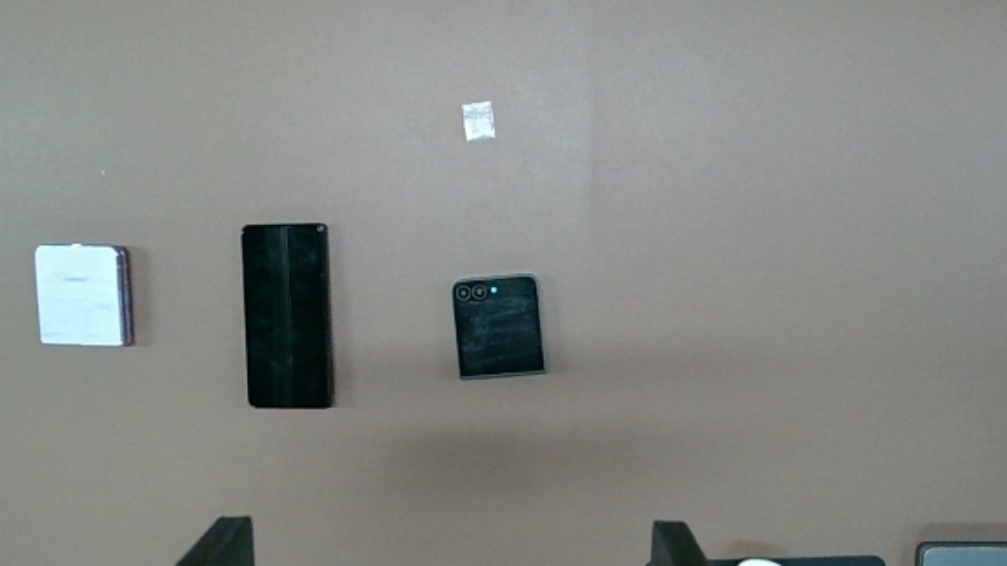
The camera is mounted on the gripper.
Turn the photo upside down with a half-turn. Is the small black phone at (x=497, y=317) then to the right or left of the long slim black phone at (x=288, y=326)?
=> Left
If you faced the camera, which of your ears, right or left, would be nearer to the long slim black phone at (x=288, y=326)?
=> Right
